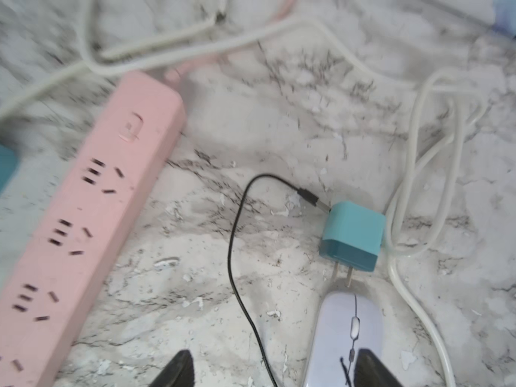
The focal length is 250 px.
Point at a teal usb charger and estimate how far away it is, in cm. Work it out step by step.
Pixel: (351, 242)
Opposite edges: (344, 264), (362, 206)
Size in the image = √((362 - 344)² + (264 - 206)²) = 61 px
True size ≈ 4.4 cm
Distance from the camera = focal length × true size / size in the image = 250 × 4.4 / 61 = 18.0 cm
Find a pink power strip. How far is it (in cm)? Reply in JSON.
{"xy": [2, 382], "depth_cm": 15.2}
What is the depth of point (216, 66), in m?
0.207
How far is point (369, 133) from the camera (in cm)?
22.7
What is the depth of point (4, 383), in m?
0.152
